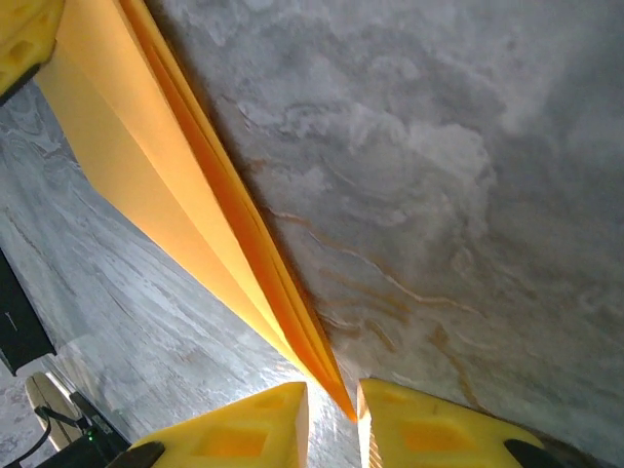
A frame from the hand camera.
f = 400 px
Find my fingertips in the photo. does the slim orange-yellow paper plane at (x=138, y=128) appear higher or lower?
higher
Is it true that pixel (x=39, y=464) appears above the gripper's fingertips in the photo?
no
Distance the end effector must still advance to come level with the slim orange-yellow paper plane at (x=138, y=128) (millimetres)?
46
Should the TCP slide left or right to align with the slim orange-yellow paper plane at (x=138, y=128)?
left
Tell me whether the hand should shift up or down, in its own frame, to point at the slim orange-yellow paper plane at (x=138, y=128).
up
